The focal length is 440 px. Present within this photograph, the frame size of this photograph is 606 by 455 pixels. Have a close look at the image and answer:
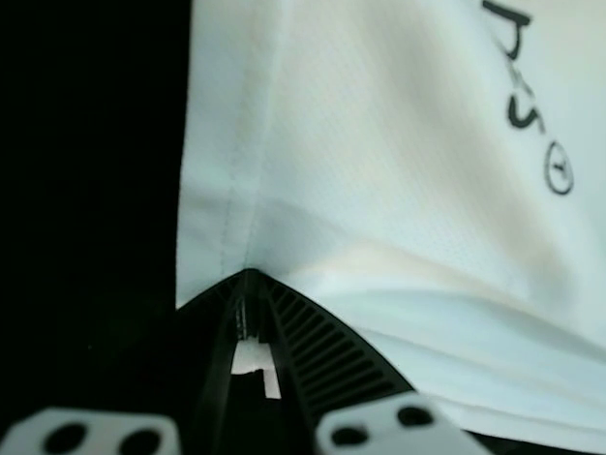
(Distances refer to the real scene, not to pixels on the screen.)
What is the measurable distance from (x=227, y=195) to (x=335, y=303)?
0.174ft

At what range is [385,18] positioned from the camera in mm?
126

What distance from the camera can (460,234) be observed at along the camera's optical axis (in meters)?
0.152

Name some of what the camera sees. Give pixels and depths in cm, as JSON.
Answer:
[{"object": "white shirt", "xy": [382, 168], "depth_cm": 13.8}]

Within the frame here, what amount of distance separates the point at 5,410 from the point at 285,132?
0.136 m

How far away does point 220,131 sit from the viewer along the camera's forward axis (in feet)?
0.427

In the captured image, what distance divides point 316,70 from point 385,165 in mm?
36

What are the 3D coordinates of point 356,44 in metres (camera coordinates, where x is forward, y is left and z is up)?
(0.127, -0.016, 0.053)

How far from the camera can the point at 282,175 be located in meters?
0.134

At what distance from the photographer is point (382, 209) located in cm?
14.2

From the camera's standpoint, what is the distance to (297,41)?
125mm

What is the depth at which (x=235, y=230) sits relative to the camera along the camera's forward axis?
0.456 ft

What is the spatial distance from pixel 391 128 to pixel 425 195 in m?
0.026

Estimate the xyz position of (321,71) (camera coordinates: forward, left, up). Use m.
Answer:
(0.127, -0.005, 0.045)

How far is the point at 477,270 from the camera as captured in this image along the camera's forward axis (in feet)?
0.518
